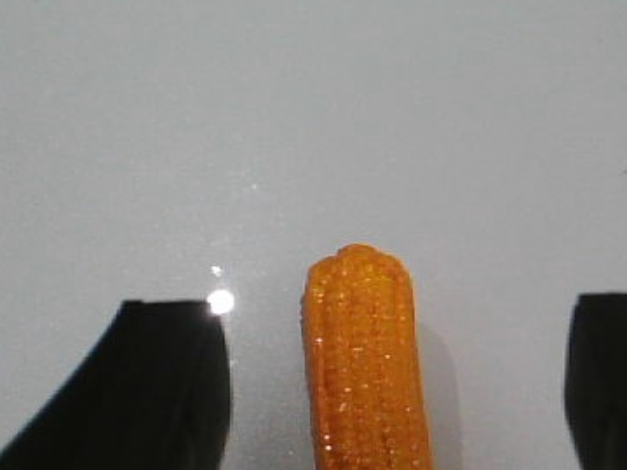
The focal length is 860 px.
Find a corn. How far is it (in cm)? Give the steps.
Position in the image: (370, 411)
Endpoints: (311, 415), (423, 401)
Span in pixels = √((423 − 311)² + (415 − 401)²) = 113 px
Real span ≈ 4.1 cm
Depth = focal length × real span ÷ span in pixels = 860 × 4.1 ÷ 113 = 31.2 cm
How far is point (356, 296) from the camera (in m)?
0.333
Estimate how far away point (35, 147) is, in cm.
45.7
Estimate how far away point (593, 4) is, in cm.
47.9
